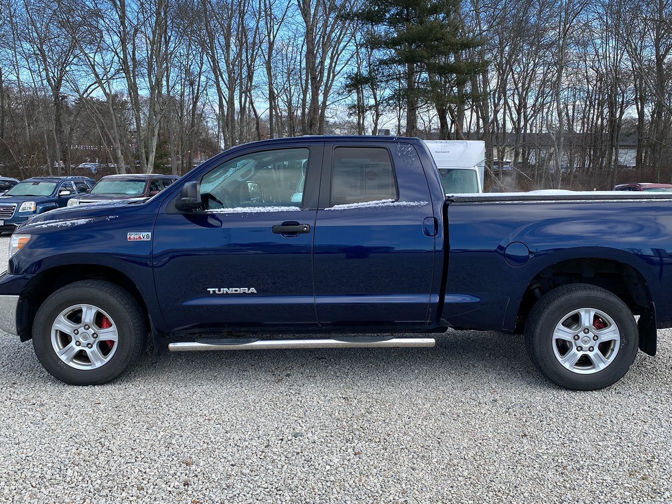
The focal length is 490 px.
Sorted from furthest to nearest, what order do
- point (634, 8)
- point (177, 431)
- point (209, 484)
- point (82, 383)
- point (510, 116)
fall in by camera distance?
1. point (510, 116)
2. point (634, 8)
3. point (82, 383)
4. point (177, 431)
5. point (209, 484)

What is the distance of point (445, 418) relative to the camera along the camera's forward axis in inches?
136

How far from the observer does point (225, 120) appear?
107ft

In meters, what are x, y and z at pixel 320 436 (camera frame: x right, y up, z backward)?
(-0.10, -1.20, -3.24)

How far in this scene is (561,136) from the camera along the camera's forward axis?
29.8 metres

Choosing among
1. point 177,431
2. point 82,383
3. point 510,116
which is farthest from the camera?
point 510,116

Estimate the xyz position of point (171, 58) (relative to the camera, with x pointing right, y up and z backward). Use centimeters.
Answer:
(-952, 1126, -2883)

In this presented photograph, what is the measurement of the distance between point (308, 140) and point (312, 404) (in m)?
2.06

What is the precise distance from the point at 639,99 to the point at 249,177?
40.8 meters

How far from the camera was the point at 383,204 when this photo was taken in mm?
3804

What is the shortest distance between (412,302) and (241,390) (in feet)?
4.97

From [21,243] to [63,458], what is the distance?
5.96 feet

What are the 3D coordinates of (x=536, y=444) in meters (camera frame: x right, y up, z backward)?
(1.26, -1.21, -3.09)

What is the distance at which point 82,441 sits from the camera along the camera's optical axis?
10.6ft

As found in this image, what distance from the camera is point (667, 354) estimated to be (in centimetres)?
459

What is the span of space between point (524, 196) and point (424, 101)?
18058mm

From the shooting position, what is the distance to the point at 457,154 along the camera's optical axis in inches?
433

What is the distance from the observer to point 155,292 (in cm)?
383

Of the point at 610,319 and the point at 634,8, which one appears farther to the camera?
the point at 634,8

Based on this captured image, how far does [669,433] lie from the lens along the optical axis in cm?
319

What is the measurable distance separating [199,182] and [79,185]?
1530 cm

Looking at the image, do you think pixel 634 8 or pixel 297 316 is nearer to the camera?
pixel 297 316

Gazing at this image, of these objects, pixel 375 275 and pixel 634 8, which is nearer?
pixel 375 275
